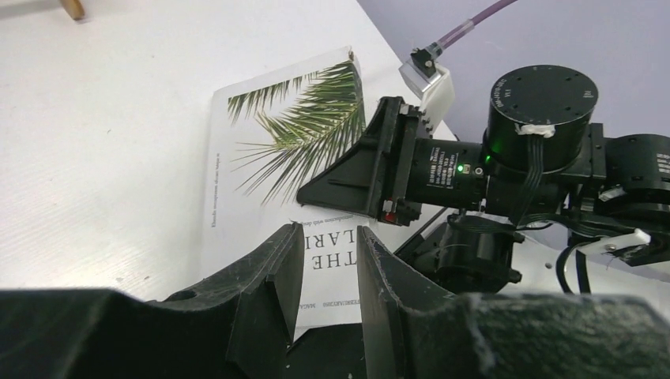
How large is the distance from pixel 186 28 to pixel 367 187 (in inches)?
14.04

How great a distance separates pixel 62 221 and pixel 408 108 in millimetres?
332

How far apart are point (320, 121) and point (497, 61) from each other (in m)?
0.385

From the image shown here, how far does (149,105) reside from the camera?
39.4 cm

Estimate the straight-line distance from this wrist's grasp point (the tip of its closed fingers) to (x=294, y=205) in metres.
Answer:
0.170

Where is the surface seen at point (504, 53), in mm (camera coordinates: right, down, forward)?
(266, -226, 548)

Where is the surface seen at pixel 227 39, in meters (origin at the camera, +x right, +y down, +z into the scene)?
(-0.158, -0.215, 0.477)

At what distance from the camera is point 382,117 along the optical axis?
28.4 centimetres

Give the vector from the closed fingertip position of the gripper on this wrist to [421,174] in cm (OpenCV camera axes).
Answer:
(6.9, -3.2, 12.1)

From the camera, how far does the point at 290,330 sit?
0.374ft

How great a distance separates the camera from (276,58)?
504mm

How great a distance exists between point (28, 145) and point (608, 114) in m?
0.710

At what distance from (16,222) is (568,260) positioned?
0.529 m

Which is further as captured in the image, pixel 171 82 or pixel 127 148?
pixel 171 82

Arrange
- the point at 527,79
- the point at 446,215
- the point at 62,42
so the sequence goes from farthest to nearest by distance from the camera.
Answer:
1. the point at 446,215
2. the point at 62,42
3. the point at 527,79

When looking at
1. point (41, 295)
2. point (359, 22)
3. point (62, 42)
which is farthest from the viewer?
point (359, 22)

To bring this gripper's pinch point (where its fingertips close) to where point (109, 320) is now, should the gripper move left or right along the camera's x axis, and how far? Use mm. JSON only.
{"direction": "left", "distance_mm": 18}

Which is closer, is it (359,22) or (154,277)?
(154,277)

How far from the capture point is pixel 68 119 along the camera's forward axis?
1.150 feet

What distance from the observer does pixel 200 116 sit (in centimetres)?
41.8

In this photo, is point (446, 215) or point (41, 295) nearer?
point (41, 295)

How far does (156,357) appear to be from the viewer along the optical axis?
4.1 centimetres

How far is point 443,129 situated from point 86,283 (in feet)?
1.862

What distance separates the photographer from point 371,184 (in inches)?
10.78

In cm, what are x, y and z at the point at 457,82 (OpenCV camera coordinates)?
(21.6, -20.3, 62.3)

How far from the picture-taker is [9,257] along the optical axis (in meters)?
0.293

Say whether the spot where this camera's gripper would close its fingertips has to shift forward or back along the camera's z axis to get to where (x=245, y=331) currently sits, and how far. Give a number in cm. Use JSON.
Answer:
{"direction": "back", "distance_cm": 8.4}
